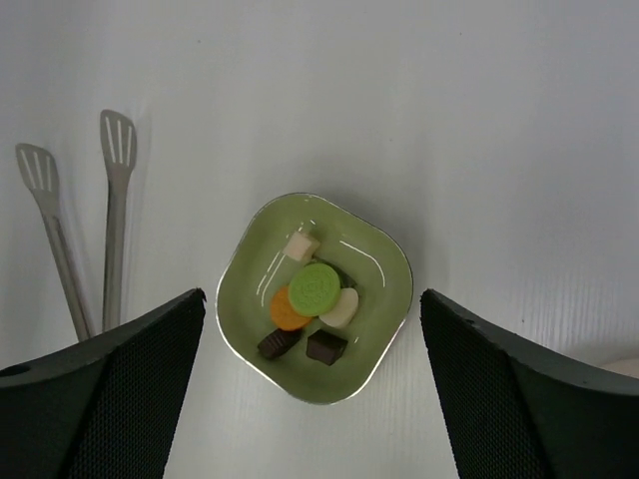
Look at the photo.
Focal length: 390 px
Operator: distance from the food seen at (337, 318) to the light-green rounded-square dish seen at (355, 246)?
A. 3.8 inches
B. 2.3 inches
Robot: B
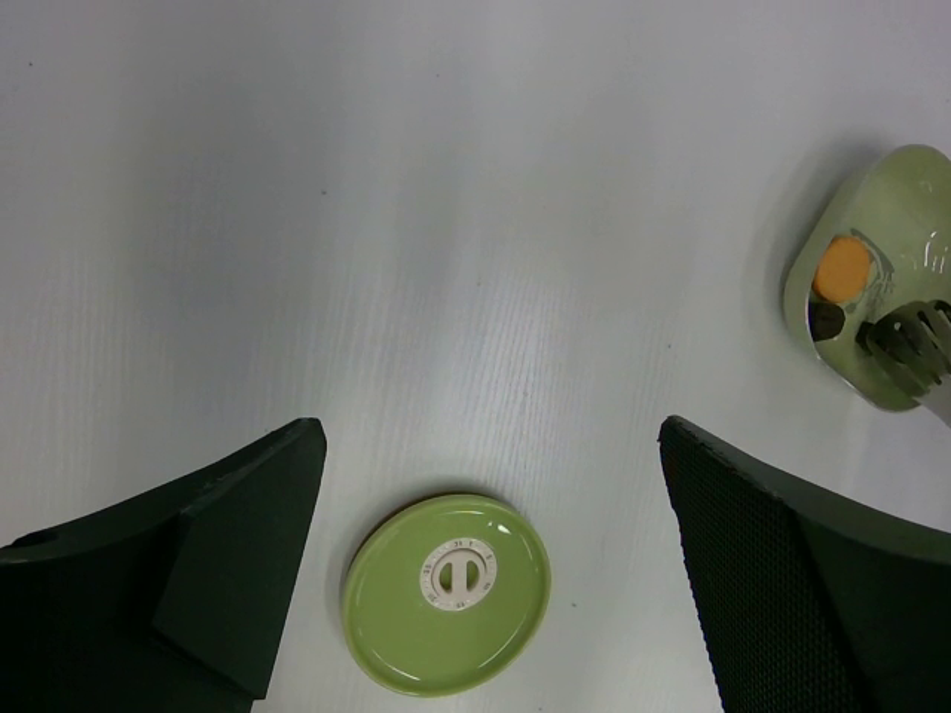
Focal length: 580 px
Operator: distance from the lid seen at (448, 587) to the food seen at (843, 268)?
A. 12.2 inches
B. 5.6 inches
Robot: A
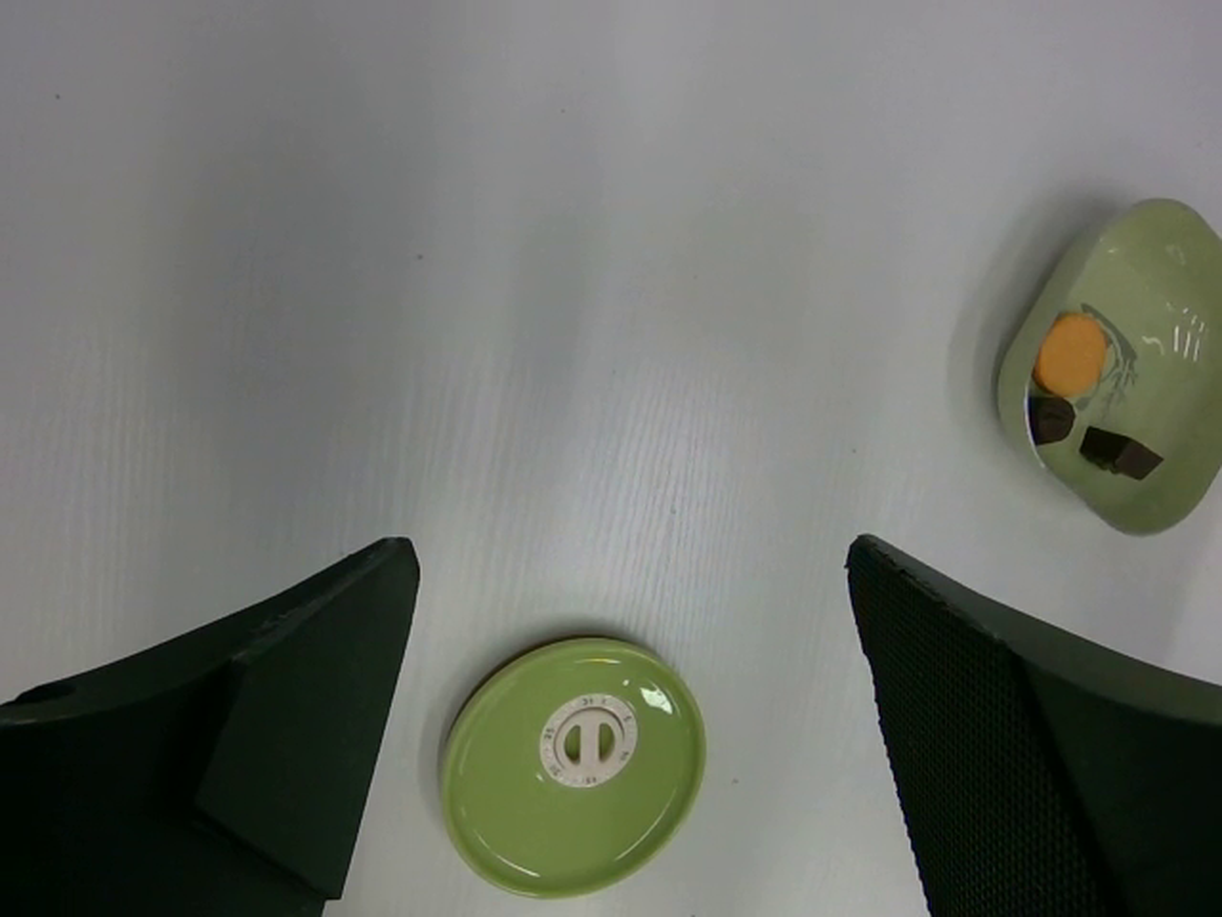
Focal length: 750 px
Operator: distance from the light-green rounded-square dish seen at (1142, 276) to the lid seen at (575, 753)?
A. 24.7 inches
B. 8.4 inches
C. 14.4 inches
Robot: C
